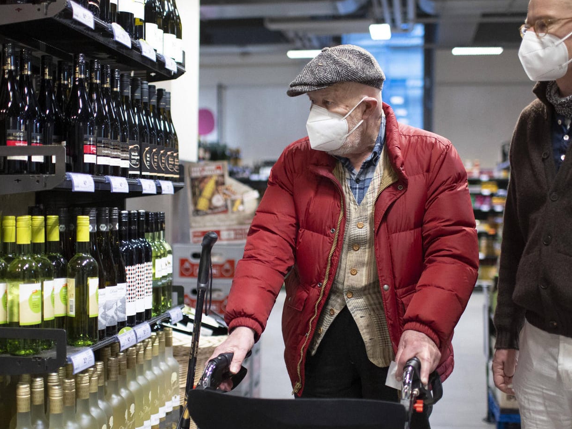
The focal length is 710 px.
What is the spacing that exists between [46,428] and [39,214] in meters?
0.76

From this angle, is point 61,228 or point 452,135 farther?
point 452,135

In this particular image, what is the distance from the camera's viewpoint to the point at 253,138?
16857mm

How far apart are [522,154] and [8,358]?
1.59m

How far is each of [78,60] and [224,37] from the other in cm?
1235

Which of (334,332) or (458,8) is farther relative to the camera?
(458,8)

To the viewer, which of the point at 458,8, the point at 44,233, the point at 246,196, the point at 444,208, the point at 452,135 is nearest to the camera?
the point at 444,208

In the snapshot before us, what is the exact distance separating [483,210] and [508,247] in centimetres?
1122

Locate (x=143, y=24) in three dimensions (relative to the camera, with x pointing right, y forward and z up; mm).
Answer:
(-605, 2998, 805)

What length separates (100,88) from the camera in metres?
2.87

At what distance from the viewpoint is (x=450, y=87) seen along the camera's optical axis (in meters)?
15.6

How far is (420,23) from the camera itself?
43.3 feet

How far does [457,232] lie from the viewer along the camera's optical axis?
6.42ft

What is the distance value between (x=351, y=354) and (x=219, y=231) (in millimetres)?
3610

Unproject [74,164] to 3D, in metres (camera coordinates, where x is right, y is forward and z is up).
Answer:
(-0.74, 2.48, 0.17)

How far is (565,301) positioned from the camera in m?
1.72

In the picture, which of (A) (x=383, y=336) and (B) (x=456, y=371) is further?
(B) (x=456, y=371)

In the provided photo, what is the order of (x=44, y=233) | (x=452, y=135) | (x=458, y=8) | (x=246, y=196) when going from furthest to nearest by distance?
(x=452, y=135) > (x=458, y=8) > (x=246, y=196) > (x=44, y=233)

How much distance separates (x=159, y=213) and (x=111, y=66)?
693mm

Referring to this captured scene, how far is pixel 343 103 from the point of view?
2.00 metres

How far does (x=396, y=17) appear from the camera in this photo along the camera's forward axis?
37.3ft

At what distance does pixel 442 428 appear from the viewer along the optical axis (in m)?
4.75

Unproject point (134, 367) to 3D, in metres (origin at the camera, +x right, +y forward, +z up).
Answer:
(-0.62, 2.92, -0.63)
